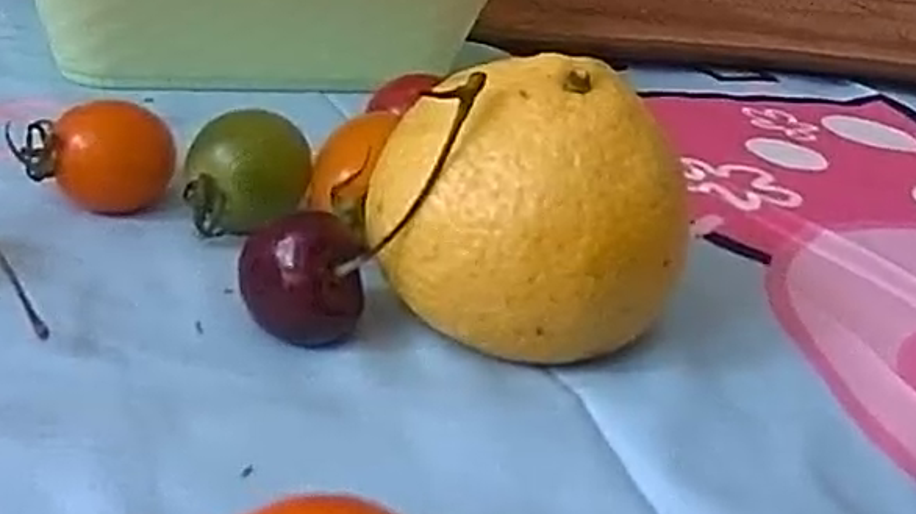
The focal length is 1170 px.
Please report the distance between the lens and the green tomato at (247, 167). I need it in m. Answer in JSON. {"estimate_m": 0.266}
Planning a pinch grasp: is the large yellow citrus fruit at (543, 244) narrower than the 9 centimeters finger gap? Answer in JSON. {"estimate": true}
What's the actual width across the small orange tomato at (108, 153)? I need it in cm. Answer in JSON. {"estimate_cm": 3.0}
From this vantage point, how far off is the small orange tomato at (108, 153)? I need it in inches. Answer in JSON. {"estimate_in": 10.6}
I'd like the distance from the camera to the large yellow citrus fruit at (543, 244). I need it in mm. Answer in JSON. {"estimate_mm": 216}
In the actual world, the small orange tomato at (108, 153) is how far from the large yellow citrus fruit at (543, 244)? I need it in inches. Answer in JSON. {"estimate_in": 4.3}
